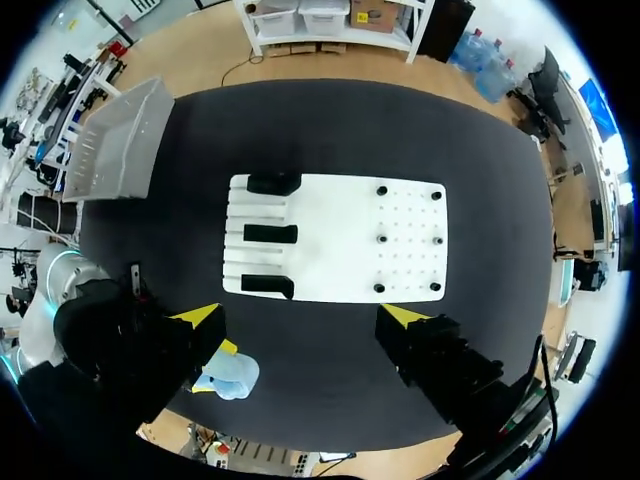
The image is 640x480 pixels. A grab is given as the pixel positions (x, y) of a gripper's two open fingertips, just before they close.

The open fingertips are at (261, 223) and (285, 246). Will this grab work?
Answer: No

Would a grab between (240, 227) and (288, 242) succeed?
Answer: No

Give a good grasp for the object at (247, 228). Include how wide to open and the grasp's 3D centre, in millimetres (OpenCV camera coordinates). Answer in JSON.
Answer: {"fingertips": [[272, 251], [274, 217]], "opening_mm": 41, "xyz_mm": [-40, 1, 251]}

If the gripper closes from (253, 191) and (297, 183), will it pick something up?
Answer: No

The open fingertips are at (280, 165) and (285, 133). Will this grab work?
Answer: No

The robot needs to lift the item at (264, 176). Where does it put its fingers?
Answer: [[274, 205], [279, 168]]

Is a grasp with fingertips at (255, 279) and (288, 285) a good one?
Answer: No

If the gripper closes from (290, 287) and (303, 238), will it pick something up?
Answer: No

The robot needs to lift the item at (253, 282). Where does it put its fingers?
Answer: [[270, 298], [272, 265]]

